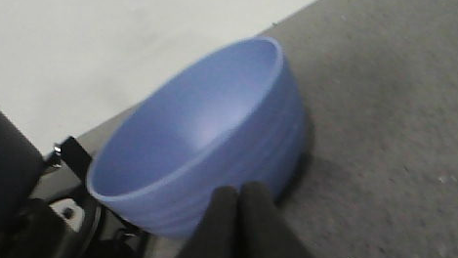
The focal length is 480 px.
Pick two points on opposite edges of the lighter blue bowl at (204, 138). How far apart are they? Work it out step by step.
Actual size ≈ 13.3 cm
Edges: (90, 192), (301, 99)
Size in the image = sqrt((301 - 90)^2 + (192 - 99)^2) = 231 px
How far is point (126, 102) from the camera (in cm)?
65.0
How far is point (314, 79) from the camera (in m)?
0.40
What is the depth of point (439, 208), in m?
0.22
